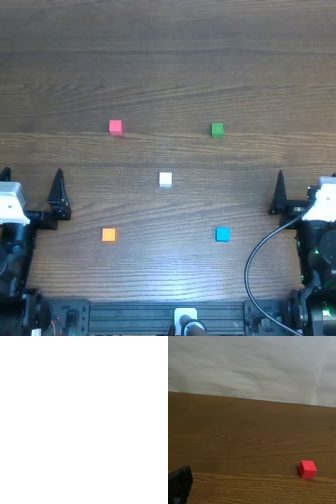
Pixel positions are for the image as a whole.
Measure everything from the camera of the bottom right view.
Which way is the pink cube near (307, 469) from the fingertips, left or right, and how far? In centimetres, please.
7.9 centimeters to the right.
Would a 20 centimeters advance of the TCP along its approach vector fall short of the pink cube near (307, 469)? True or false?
False.
